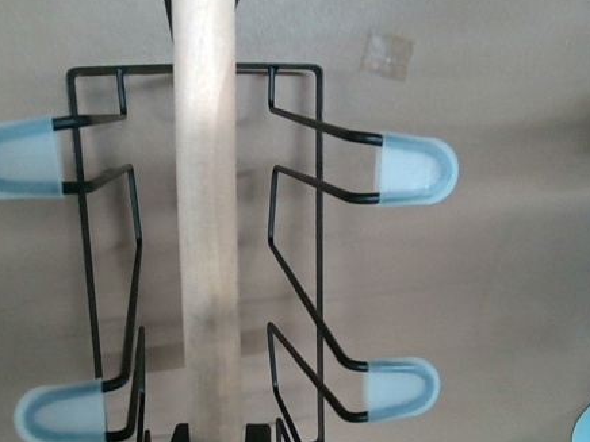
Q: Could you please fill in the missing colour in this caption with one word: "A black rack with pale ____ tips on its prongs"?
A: Blue
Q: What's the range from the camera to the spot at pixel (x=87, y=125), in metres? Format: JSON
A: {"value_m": 0.267}
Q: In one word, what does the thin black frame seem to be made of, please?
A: Metal
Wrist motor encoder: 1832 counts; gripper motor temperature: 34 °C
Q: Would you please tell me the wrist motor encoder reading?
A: 1832 counts
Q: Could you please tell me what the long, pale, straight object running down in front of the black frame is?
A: A wooden rod
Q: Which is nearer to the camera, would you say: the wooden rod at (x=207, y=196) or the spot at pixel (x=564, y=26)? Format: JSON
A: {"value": "wooden rod at (x=207, y=196)"}
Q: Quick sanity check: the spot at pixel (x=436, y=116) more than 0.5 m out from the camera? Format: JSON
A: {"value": false}
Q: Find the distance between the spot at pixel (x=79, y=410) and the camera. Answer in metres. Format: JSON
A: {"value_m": 0.139}
